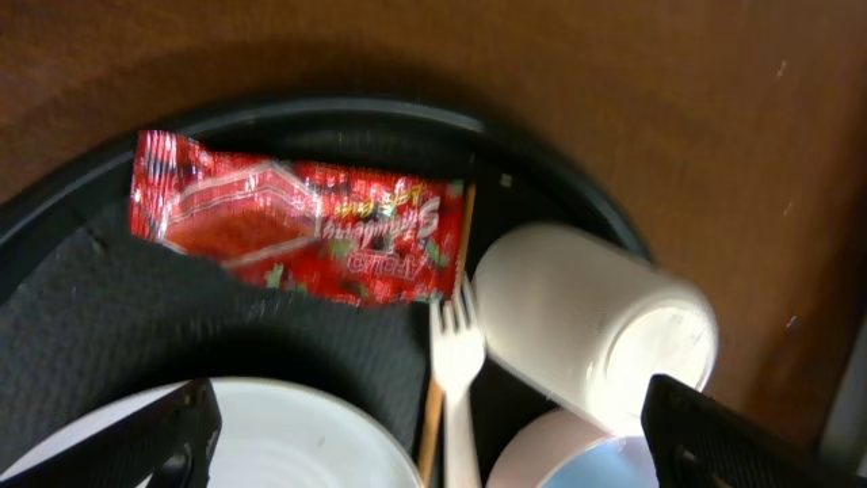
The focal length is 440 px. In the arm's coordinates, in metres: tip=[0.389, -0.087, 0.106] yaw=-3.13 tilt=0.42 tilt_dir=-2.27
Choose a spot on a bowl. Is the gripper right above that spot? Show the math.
Bowl: pixel (542, 454)
Where the gripper would land: (368, 291)
Error right in the image ≈ 0.078 m
Error up in the image ≈ -0.078 m
Image right, in the arm's axes = (cos(yaw), sin(yaw)) = (cos(-3.13), sin(-3.13)) = (-1.000, -0.012)
Image up, in the arm's axes = (-sin(yaw), cos(yaw)) = (0.012, -1.000)
Move = error right × image right + error up × image up = 0.078 × (-1.000, -0.012) + (-0.078) × (0.012, -1.000) = (-0.079, 0.077) m
Goal = tip + move = (0.389, -0.087) + (-0.079, 0.077) = (0.310, -0.010) m
Distance to move = √((-0.079)² + 0.077²) = 0.110 m
Lined up (within 0.02 m)? 0.110 ≥ 0.02, so no
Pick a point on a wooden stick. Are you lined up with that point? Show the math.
Wooden stick: pixel (434, 408)
Where the gripper would land: (368, 291)
Error right in the image ≈ 0.033 m
Error up in the image ≈ -0.063 m
Image right, in the arm's axes = (cos(yaw), sin(yaw)) = (cos(-3.13), sin(-3.13)) = (-1.000, -0.012)
Image up, in the arm's axes = (-sin(yaw), cos(yaw)) = (0.012, -1.000)
Move = error right × image right + error up × image up = 0.033 × (-1.000, -0.012) + (-0.063) × (0.012, -1.000) = (-0.034, 0.063) m
Goal = tip + move = (0.389, -0.087) + (-0.034, 0.063) = (0.355, -0.024) m
Distance to move = √((-0.034)² + 0.063²) = 0.072 m
Lined up (within 0.02 m)? 0.072 ≥ 0.02, so no
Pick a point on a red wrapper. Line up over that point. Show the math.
Red wrapper: pixel (305, 231)
Where the gripper would land: (368, 291)
Error right in the image ≈ -0.025 m
Error up in the image ≈ 0.026 m
Image right, in the arm's axes = (cos(yaw), sin(yaw)) = (cos(-3.13), sin(-3.13)) = (-1.000, -0.012)
Image up, in the arm's axes = (-sin(yaw), cos(yaw)) = (0.012, -1.000)
Move = error right × image right + error up × image up = -0.025 × (-1.000, -0.012) + 0.026 × (0.012, -1.000) = (0.025, -0.026) m
Goal = tip + move = (0.389, -0.087) + (0.025, -0.026) = (0.414, -0.113) m
Distance to move = √(0.025² + (-0.026)²) = 0.036 m
Lined up already (within 0.02 m)? 0.036 ≥ 0.02, so no
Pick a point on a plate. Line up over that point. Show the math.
Plate: pixel (286, 434)
Where the gripper would land: (368, 291)
Error right in the image ≈ -0.036 m
Error up in the image ≈ -0.066 m
Image right, in the arm's axes = (cos(yaw), sin(yaw)) = (cos(-3.13), sin(-3.13)) = (-1.000, -0.012)
Image up, in the arm's axes = (-sin(yaw), cos(yaw)) = (0.012, -1.000)
Move = error right × image right + error up × image up = -0.036 × (-1.000, -0.012) + (-0.066) × (0.012, -1.000) = (0.035, 0.066) m
Goal = tip + move = (0.389, -0.087) + (0.035, 0.066) = (0.424, -0.021) m
Distance to move = √(0.035² + 0.066²) = 0.075 m
Lined up already (within 0.02 m)? 0.075 ≥ 0.02, so no
